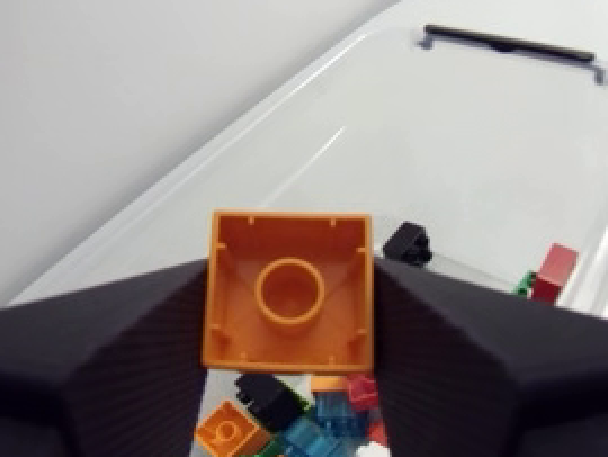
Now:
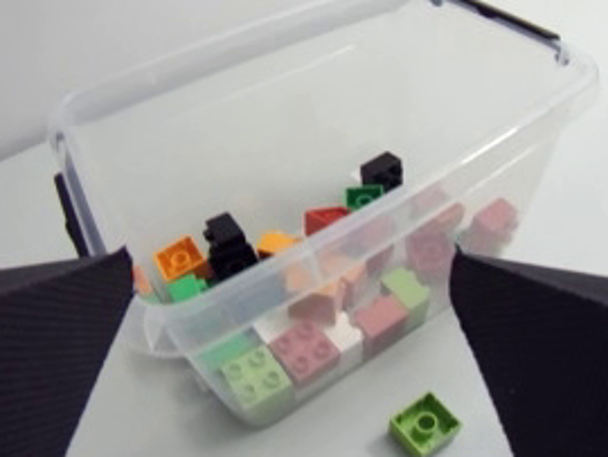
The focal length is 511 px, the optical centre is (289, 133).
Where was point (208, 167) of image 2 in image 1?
hidden
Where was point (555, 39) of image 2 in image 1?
[591, 59]
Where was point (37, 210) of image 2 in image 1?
hidden
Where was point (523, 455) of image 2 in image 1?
on the gripper
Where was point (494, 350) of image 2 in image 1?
on the gripper
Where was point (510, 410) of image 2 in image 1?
on the gripper
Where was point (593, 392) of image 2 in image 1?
on the gripper
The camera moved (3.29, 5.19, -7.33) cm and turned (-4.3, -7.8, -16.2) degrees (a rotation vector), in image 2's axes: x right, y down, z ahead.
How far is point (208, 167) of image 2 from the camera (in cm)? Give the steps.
Same point in image 1: hidden, so can't triangulate
Depth ≈ 35.3 cm
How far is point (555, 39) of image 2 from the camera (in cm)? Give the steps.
Same point in image 1: (591, 59)
Lens distortion: too large to triangulate
Depth ≈ 27.9 cm
